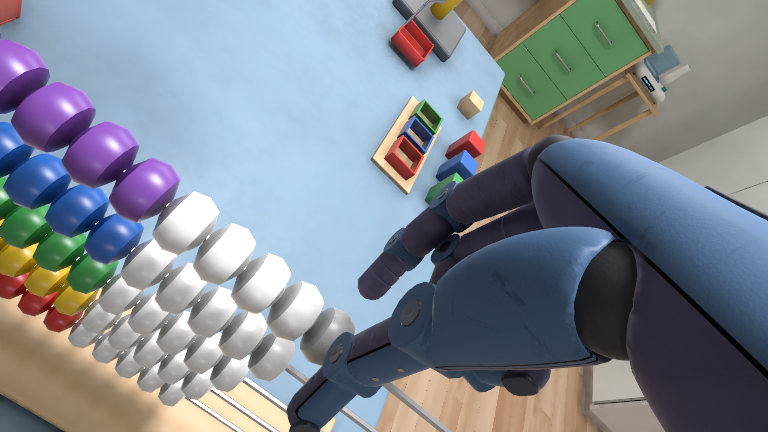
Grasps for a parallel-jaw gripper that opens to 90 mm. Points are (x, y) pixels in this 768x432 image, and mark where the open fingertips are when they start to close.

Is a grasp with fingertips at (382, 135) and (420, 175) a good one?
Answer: Yes

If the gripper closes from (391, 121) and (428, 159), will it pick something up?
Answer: Yes

